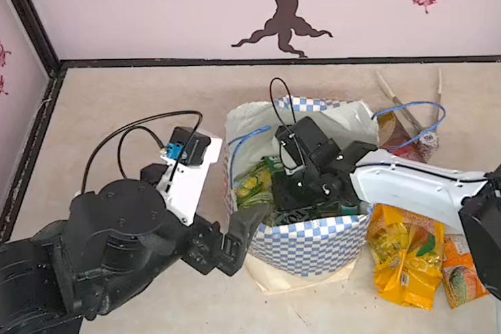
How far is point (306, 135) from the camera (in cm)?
75.2
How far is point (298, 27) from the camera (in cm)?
121.3
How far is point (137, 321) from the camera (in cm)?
85.8
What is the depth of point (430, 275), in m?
0.849
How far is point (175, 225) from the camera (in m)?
0.485
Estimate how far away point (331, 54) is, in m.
1.248
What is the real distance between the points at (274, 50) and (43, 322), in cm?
95.7
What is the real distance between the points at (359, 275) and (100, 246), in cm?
62.6
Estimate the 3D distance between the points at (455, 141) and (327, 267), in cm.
45.5
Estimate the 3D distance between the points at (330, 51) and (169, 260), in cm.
87.6
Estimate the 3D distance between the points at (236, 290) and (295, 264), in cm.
16.7
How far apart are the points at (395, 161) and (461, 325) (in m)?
0.399
